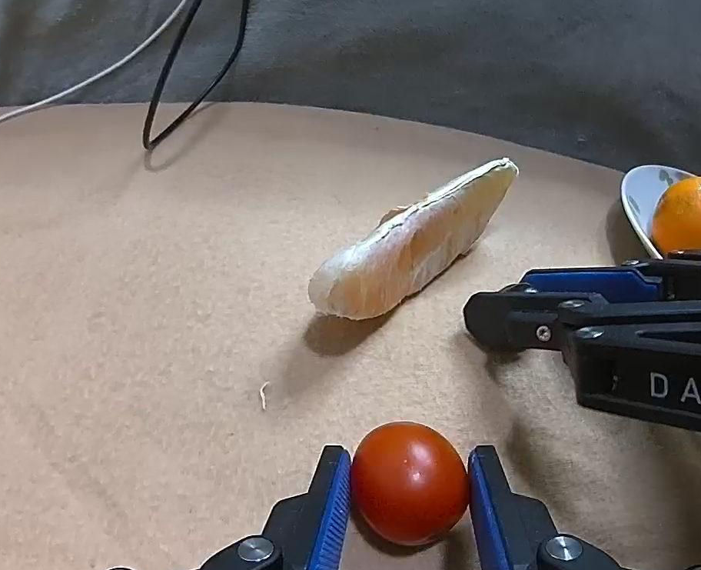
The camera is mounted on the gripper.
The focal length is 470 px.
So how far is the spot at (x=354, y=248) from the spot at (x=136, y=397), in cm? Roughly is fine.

8

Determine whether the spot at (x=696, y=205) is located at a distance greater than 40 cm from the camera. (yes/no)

no

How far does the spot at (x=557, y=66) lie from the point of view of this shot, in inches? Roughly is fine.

10

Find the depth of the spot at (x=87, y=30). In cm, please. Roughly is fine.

23

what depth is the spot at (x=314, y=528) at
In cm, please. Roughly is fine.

8

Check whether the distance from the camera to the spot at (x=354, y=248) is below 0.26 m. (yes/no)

yes

